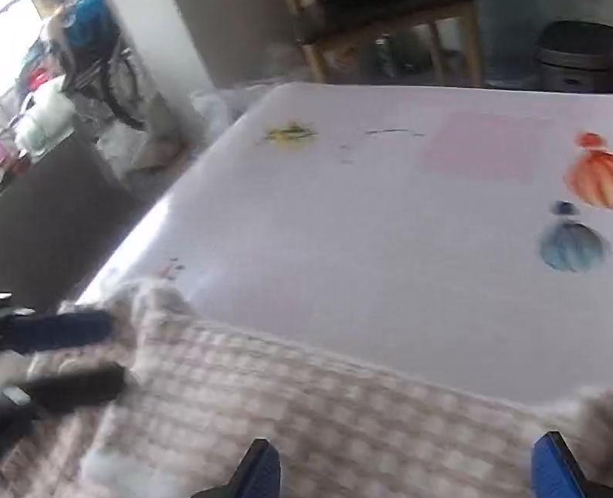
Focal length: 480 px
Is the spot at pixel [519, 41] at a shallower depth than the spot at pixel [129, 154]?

Yes

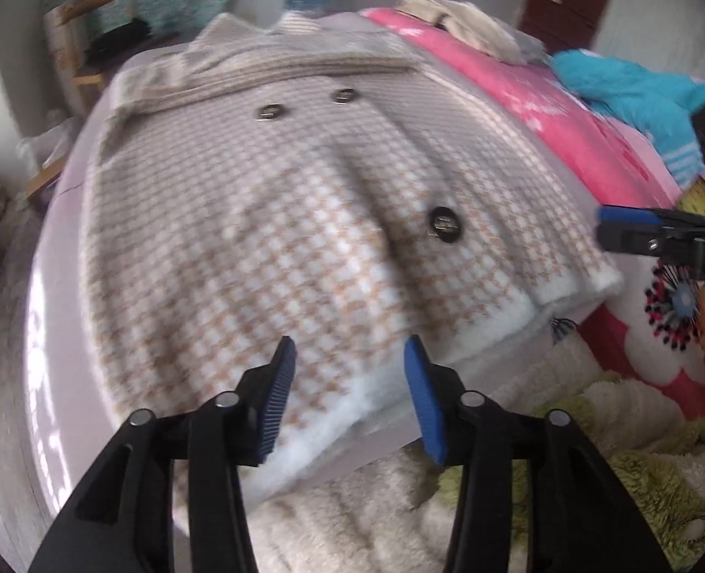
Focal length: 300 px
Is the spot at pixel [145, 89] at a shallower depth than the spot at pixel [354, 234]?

No

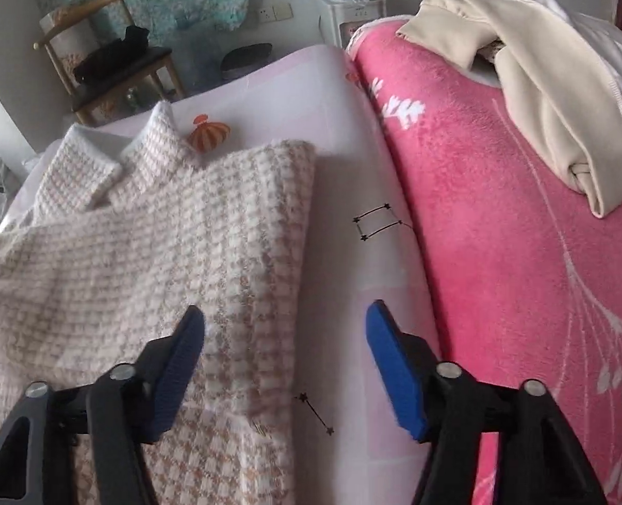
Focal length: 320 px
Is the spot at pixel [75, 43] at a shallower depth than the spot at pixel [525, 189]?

No

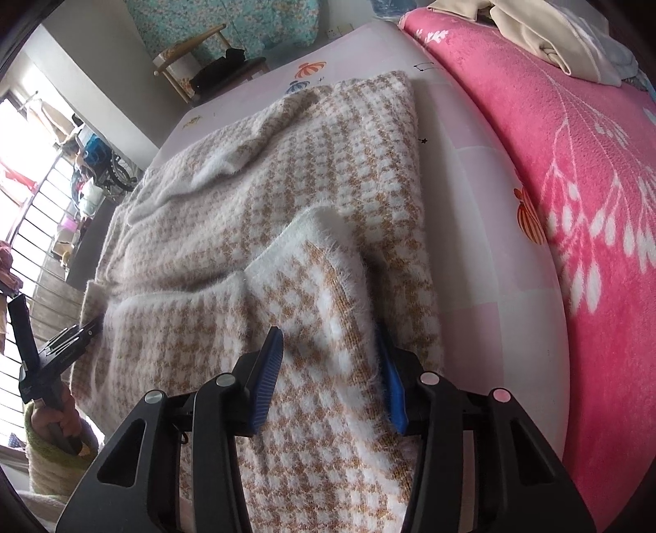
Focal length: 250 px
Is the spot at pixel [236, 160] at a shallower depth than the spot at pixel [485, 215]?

No

